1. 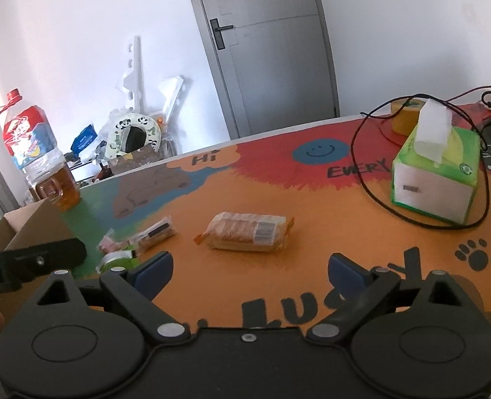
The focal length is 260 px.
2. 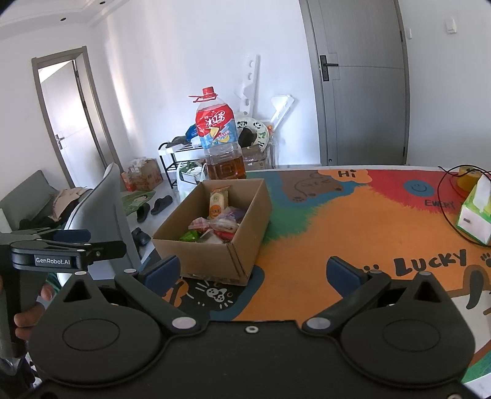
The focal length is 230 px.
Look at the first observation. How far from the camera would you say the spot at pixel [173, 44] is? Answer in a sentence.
The camera is separated from the spot at pixel [173, 44] by 1579 millimetres.
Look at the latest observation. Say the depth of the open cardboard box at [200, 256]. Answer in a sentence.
The camera is separated from the open cardboard box at [200, 256] by 346 millimetres.
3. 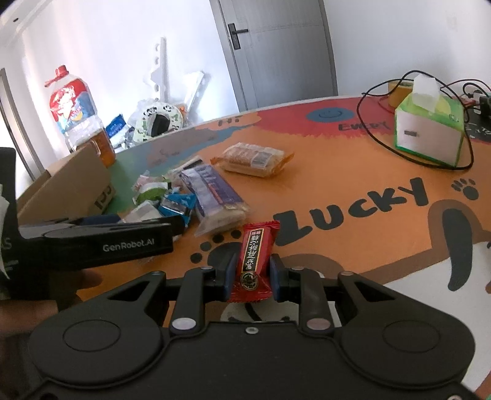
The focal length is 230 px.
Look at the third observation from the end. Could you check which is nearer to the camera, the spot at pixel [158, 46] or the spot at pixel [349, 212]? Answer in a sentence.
Out of the spot at pixel [158, 46] and the spot at pixel [349, 212], closest to the camera is the spot at pixel [349, 212].
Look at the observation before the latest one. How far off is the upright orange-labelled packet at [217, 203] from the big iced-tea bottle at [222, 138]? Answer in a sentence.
From the big iced-tea bottle at [222, 138] to the upright orange-labelled packet at [217, 203] it is 212 millimetres.
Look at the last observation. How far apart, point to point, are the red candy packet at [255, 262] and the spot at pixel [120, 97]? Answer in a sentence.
The spot at pixel [120, 97] lies at a distance from the red candy packet at [255, 262] of about 2228 millimetres.
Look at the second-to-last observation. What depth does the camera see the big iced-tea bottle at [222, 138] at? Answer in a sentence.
The big iced-tea bottle at [222, 138] sits 605 millimetres from the camera.
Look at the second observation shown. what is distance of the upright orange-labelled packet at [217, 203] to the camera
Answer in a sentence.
The upright orange-labelled packet at [217, 203] lies at roughly 487 millimetres from the camera.
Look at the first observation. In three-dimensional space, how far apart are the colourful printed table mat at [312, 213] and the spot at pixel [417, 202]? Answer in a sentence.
The distance of the colourful printed table mat at [312, 213] from the spot at pixel [417, 202] is about 126 millimetres.
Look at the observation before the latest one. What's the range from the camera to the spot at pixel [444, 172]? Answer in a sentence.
The distance from the camera to the spot at pixel [444, 172] comes out to 540 millimetres.
